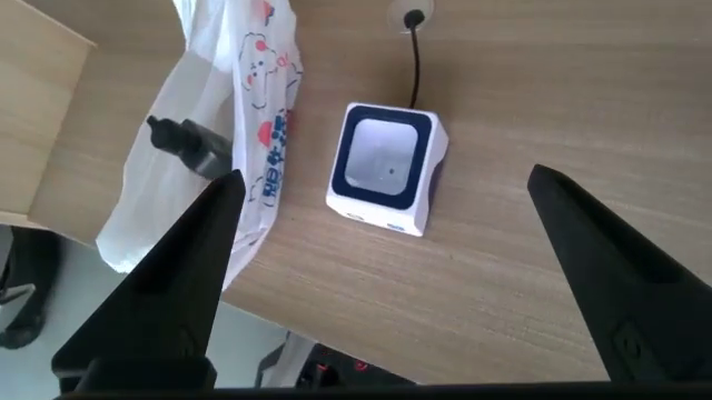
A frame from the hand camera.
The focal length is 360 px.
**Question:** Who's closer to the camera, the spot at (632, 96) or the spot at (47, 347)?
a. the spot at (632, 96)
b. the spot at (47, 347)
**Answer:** a

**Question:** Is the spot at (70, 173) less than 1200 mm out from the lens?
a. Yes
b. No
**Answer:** a

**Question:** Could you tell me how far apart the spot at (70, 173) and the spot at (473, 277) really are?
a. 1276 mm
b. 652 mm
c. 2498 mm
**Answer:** b

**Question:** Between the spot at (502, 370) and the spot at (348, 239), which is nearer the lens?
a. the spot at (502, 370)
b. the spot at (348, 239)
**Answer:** a

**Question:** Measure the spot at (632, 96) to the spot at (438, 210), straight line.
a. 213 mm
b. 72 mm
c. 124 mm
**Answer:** a

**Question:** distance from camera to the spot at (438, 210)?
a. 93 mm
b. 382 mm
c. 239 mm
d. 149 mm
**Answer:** b

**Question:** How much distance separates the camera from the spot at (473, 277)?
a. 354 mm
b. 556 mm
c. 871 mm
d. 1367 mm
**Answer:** a

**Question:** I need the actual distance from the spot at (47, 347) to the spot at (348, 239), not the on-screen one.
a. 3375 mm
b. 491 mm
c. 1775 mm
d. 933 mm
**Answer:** c

